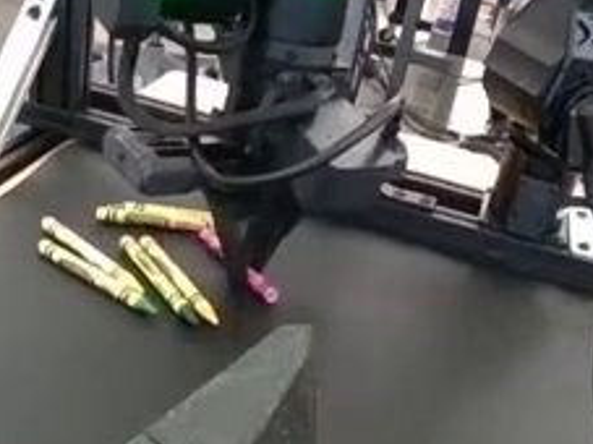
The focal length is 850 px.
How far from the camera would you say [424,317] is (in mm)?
528

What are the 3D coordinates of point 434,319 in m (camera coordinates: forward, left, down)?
(0.526, -0.088, 0.061)

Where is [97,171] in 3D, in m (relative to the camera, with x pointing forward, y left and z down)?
(0.627, 0.141, -0.037)

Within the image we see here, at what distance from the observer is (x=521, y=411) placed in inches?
18.18

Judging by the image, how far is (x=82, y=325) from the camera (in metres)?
0.472

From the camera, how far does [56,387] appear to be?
0.426 meters

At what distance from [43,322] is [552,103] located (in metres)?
0.340

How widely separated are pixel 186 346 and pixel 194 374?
0.078ft

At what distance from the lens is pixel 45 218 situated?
1.815 ft

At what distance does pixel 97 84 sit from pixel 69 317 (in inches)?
10.23

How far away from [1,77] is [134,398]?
28.0cm

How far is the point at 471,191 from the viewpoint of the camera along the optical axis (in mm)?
649

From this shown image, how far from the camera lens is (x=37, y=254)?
0.526m

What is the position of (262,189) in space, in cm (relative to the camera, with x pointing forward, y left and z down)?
(45.8, 1.7, -1.8)

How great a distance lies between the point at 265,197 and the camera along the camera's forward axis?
462 millimetres

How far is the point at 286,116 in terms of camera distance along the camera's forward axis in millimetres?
441
